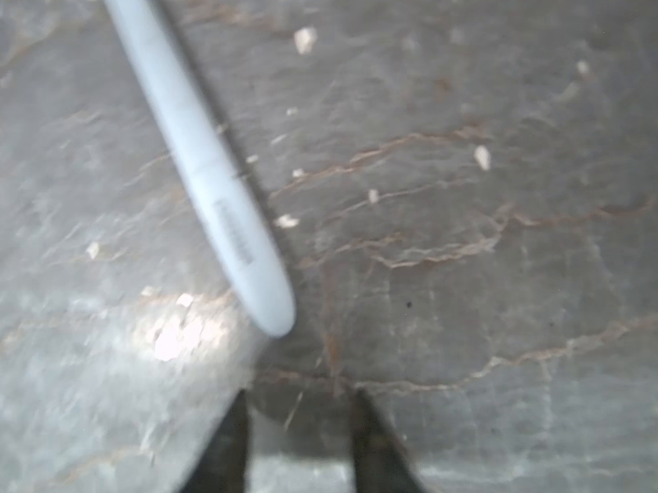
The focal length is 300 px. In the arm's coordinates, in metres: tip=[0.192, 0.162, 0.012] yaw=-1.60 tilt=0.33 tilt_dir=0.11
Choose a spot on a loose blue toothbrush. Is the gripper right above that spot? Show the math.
Loose blue toothbrush: pixel (206, 159)
Going straight down, the gripper lands at: (307, 393)
Offset right in the picture ≈ -0.030 m
Offset up in the picture ≈ 0.070 m
Picture right, in the arm's axes = (cos(yaw), sin(yaw)) = (cos(-1.60), sin(-1.60)) = (-0.029, -1.000)
Picture up, in the arm's axes = (-sin(yaw), cos(yaw)) = (1.000, -0.029)
Move = offset right × picture right + offset up × picture up = -0.030 × (-0.029, -1.000) + 0.070 × (1.000, -0.029) = (0.071, 0.028) m
New position = tip + move = (0.192, 0.162) + (0.071, 0.028) = (0.263, 0.190) m
Length of the move = √(0.071² + 0.028²) = 0.076 m
Lined up (within 0.02 m)? 0.076 ≥ 0.02, so no
